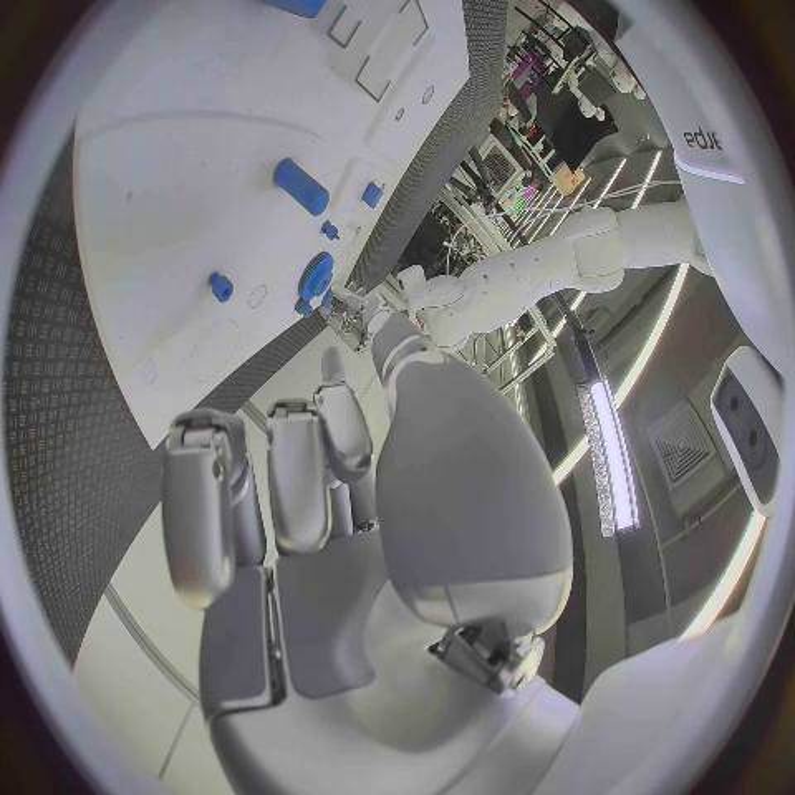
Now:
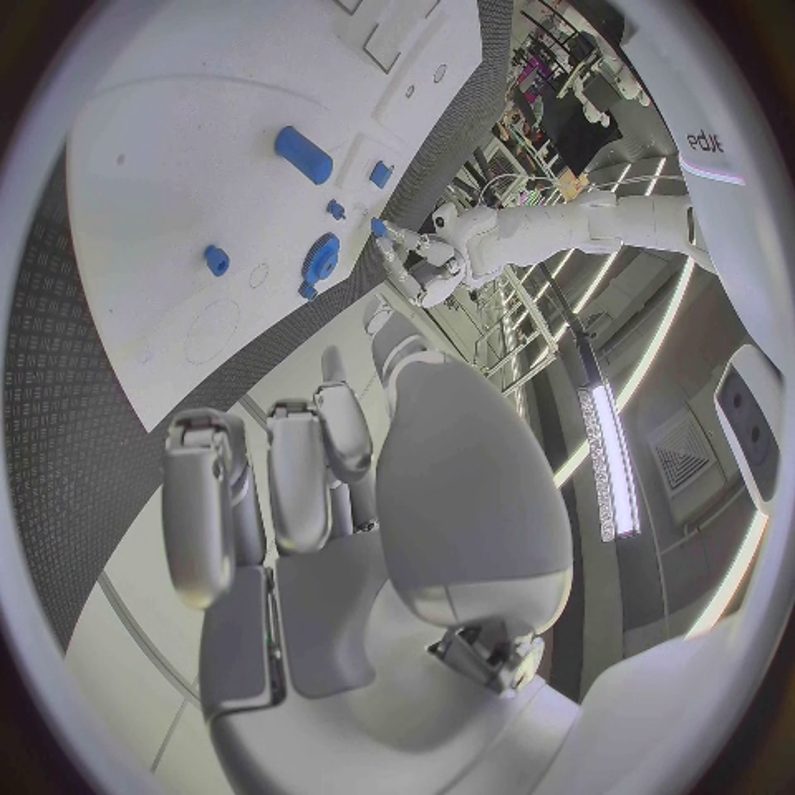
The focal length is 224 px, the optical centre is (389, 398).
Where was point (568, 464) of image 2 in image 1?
[568, 459]
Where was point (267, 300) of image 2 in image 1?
[266, 318]
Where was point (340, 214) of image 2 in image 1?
[333, 234]
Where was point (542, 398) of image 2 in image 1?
[541, 394]
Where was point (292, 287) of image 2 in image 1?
[289, 305]
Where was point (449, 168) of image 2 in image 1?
[440, 178]
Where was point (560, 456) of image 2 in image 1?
[560, 452]
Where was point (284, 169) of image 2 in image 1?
[277, 200]
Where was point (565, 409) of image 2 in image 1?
[564, 406]
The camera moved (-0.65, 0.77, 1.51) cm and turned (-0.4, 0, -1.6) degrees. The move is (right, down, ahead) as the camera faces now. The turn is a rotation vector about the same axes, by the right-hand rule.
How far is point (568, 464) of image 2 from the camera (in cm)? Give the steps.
Same point in image 1: (568, 459)
Lens distortion: too large to triangulate
Depth by eye: about 128.7 cm
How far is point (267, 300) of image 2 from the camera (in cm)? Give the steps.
Same point in image 1: (266, 318)
Lens distortion: too large to triangulate
Depth by eye: about 23.7 cm
